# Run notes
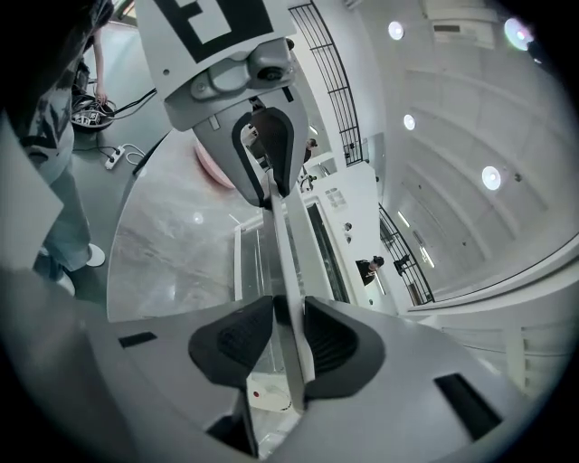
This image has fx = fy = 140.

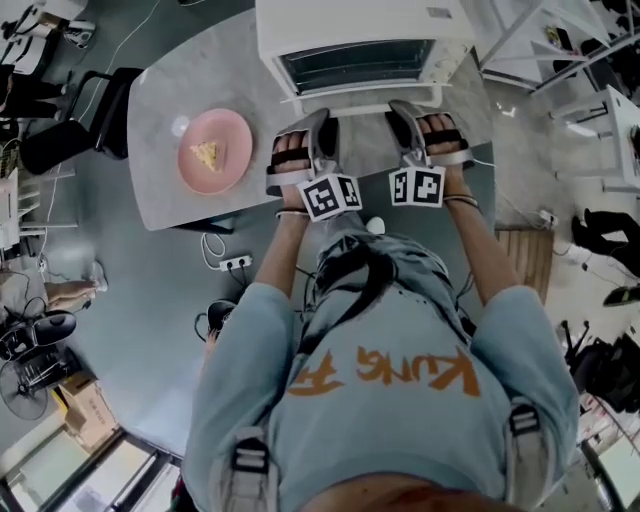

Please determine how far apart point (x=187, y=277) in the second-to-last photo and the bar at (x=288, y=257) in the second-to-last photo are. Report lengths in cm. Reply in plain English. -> Approximately 20.7 cm.
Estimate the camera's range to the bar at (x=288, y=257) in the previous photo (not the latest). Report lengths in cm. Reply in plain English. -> I'd say 12.5 cm.
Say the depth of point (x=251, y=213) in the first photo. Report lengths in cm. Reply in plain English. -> Approximately 50.9 cm.
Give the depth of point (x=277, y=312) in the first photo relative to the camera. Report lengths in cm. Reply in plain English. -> Estimated at 11.0 cm.
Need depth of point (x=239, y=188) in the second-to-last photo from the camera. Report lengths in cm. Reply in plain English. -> Approximately 12.2 cm.
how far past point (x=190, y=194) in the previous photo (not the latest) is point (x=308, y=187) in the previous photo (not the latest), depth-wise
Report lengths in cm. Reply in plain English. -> Estimated 435.9 cm.
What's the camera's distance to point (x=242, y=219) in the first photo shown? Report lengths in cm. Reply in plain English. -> It's about 43.7 cm away.
